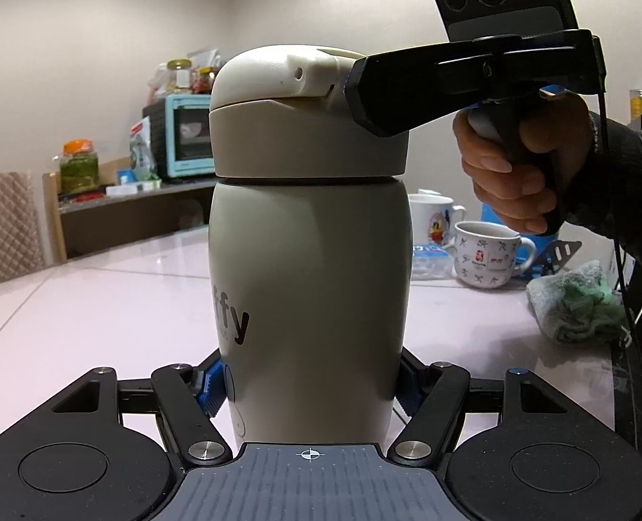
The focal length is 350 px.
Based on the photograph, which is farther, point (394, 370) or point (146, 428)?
point (146, 428)

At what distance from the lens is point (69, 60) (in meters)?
0.899

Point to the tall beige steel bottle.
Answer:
[308, 292]

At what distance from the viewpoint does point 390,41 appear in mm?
963

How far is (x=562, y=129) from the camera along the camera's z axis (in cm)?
13.3

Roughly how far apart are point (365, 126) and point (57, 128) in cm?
136.4

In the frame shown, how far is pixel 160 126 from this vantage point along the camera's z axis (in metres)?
1.082

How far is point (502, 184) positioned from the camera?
166mm

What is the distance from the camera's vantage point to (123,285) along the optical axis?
1.338ft

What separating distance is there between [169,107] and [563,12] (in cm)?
117.2

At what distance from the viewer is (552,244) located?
1.227ft

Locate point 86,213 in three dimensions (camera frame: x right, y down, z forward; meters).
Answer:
(-0.784, -0.160, 0.983)

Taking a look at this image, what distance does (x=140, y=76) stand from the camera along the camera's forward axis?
3.742ft

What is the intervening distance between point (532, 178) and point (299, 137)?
142 mm

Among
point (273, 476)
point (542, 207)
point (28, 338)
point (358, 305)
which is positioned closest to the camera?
point (273, 476)

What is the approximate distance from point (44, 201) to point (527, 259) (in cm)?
133.5

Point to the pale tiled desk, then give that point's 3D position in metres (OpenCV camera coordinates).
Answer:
[74, 310], at (-0.282, 0.057, 0.330)

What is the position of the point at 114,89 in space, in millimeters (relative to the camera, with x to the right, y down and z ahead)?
(-793, -665, 1072)

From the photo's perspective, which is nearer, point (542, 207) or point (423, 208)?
point (542, 207)
